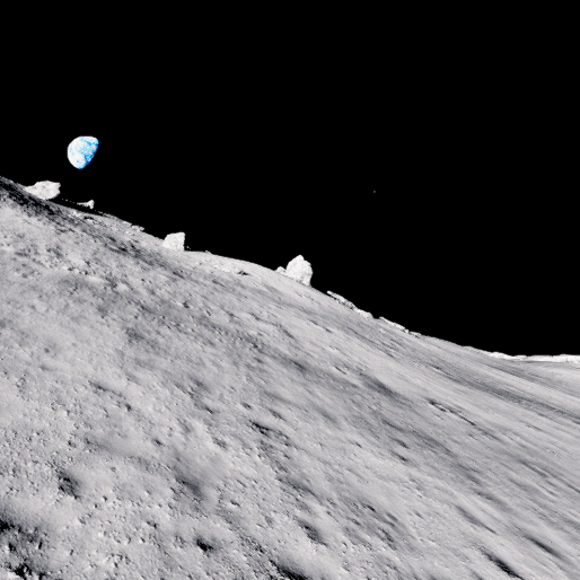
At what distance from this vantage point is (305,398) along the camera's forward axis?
479 inches

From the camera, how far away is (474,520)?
8433mm

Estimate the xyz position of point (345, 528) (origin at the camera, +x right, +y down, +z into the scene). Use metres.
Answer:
(1.03, 4.49, 6.68)

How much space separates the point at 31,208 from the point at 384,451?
3459 cm

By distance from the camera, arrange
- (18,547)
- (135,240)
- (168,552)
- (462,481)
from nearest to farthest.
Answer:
(18,547)
(168,552)
(462,481)
(135,240)

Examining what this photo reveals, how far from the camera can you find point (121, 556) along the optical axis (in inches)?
178

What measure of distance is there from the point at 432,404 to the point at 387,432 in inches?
230

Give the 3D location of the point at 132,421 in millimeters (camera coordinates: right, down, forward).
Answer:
(-3417, 2871, 7561)

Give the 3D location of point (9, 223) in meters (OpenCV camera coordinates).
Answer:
(-18.34, -4.24, 22.80)

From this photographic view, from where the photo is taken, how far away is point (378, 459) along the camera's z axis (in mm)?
9737

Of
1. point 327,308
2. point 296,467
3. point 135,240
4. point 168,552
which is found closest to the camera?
point 168,552

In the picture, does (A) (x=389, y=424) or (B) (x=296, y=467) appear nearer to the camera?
(B) (x=296, y=467)

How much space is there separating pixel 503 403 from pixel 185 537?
73.1ft

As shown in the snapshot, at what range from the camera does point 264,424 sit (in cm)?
948

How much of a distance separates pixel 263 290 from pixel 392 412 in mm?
21305

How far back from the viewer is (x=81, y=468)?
5.75 m

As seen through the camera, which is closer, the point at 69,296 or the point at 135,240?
the point at 69,296

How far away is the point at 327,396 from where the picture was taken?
13064 millimetres

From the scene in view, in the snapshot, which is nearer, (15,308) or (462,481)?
(462,481)

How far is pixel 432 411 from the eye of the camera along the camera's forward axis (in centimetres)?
1550

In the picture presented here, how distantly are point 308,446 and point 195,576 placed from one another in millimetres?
4842

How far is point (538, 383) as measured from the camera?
137 ft

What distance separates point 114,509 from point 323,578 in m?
3.34
